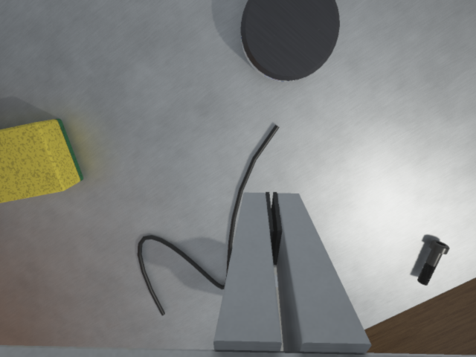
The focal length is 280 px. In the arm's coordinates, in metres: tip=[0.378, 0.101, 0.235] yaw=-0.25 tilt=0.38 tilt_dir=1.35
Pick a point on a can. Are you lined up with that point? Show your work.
Can: at (288, 36)
Spot straight below the gripper: (252, 125)
Error right in the image ~ 0.028 m
Error up in the image ~ 0.080 m
Image right, in the arm's axes = (cos(yaw), sin(yaw)) = (cos(-0.25), sin(-0.25)) = (0.969, -0.247)
Image up, in the arm's axes = (-sin(yaw), cos(yaw)) = (0.247, 0.969)
Move = error right * image right + error up * image up = 0.028 * (0.969, -0.247) + 0.080 * (0.247, 0.969) = (0.047, 0.071) m
Goal = tip + move = (0.378, 0.101) + (0.047, 0.071) = (0.425, 0.172) m
Length of the move = sqrt(0.047**2 + 0.071**2) = 0.085 m
Lined up (within 0.02 m)? 0.085 >= 0.02, so no
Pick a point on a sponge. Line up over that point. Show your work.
Sponge: at (36, 161)
Spot straight below the gripper: (252, 125)
Error right in the image ~ -0.211 m
Error up in the image ~ -0.034 m
Image right, in the arm's axes = (cos(yaw), sin(yaw)) = (cos(-0.25), sin(-0.25)) = (0.969, -0.247)
Image up, in the arm's axes = (-sin(yaw), cos(yaw)) = (0.247, 0.969)
Move = error right * image right + error up * image up = -0.211 * (0.969, -0.247) + (-0.034) * (0.247, 0.969) = (-0.213, 0.019) m
Goal = tip + move = (0.378, 0.101) + (-0.213, 0.019) = (0.165, 0.120) m
Length of the move = sqrt((-0.213)**2 + 0.019**2) = 0.214 m
Lined up already (within 0.02 m)? 0.214 >= 0.02, so no
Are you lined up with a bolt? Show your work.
Bolt: at (432, 261)
Spot straight below the gripper: (252, 125)
Error right in the image ~ 0.214 m
Error up in the image ~ -0.151 m
Image right, in the arm's axes = (cos(yaw), sin(yaw)) = (cos(-0.25), sin(-0.25)) = (0.969, -0.247)
Image up, in the arm's axes = (-sin(yaw), cos(yaw)) = (0.247, 0.969)
Move = error right * image right + error up * image up = 0.214 * (0.969, -0.247) + (-0.151) * (0.247, 0.969) = (0.170, -0.199) m
Goal = tip + move = (0.378, 0.101) + (0.170, -0.199) = (0.548, -0.098) m
Length of the move = sqrt(0.170**2 + (-0.199)**2) = 0.262 m
Lined up (within 0.02 m)? 0.262 >= 0.02, so no
